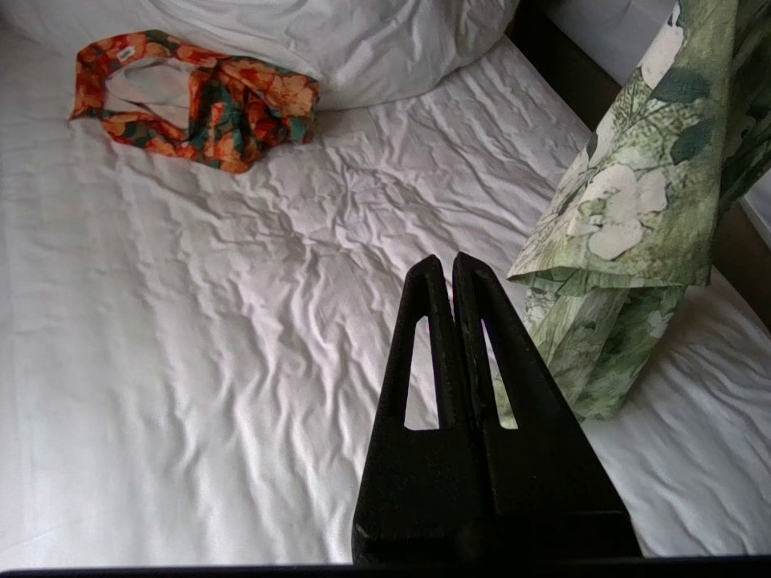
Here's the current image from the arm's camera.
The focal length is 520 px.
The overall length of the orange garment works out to 45.9 cm.
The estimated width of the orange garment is 20.7 cm.
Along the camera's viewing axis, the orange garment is 90.7 cm out.
